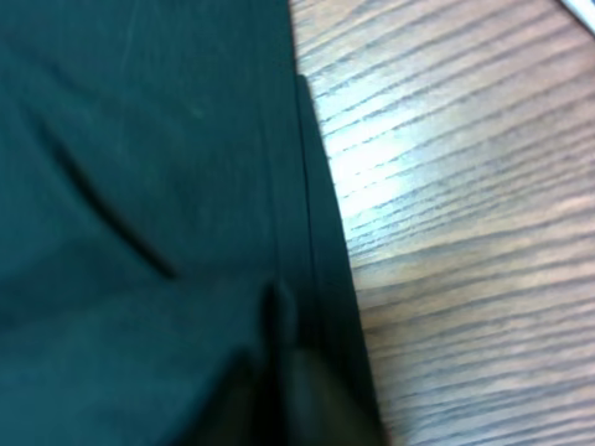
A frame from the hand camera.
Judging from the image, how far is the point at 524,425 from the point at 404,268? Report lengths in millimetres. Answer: 82 mm.
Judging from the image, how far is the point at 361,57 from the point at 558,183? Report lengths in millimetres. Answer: 102 mm.
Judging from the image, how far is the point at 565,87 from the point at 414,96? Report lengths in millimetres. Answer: 61 mm.
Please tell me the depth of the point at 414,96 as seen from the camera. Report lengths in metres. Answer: 0.19 m.
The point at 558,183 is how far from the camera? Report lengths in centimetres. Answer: 18 cm.
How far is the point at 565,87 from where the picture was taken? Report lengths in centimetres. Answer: 18 cm.
